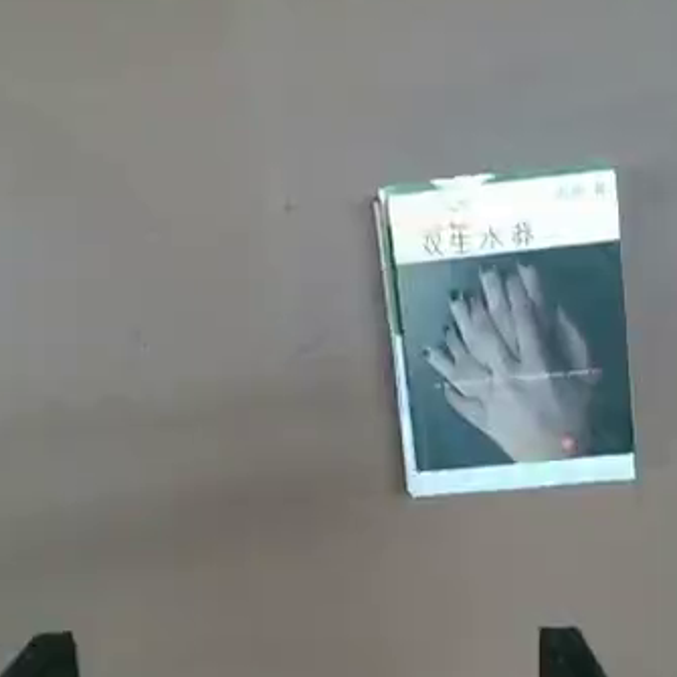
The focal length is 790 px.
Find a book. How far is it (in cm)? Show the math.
Pixel: (502, 265)
Endpoints: (494, 173), (518, 488)
Size in pixels = sqrt((518 - 494)^2 + (488 - 173)^2) = 316 px
Real size: about 23.9 cm
Depth = focal length * real size / size in pixels = 790 * 23.9 / 316 = 59.8 cm
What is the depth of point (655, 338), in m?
0.631
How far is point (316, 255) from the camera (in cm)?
63.7
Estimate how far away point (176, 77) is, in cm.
62.8
